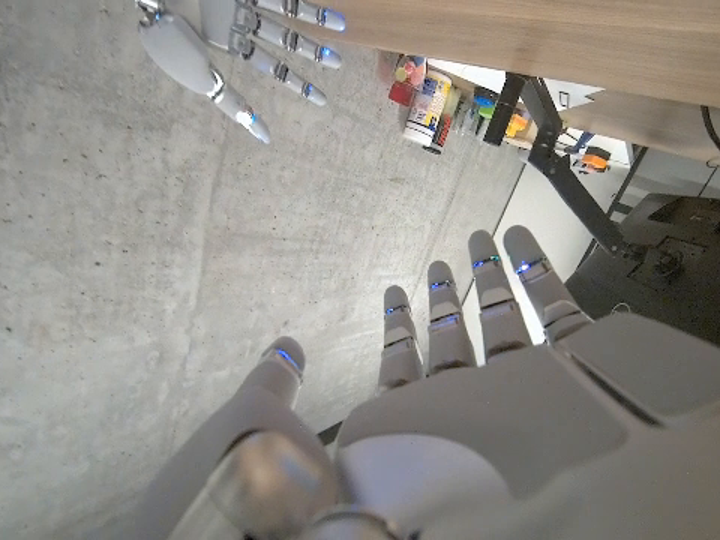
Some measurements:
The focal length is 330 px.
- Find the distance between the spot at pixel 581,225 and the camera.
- Approximately 1902 mm.
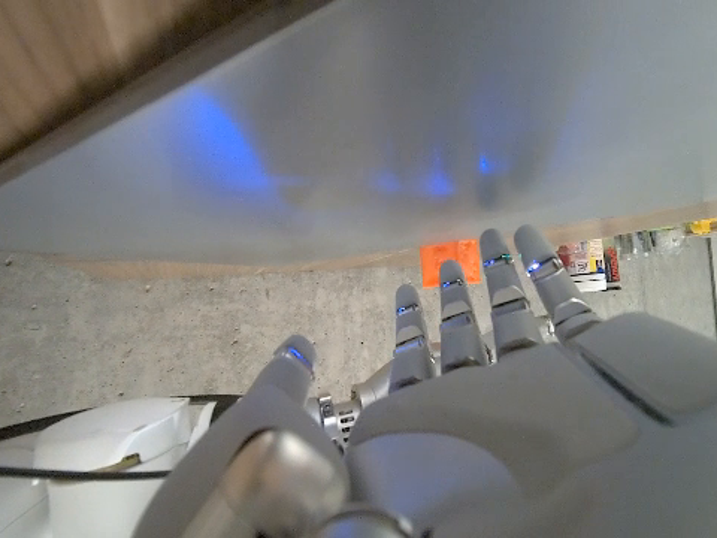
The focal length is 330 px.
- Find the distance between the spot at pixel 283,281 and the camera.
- Approximately 671 mm.
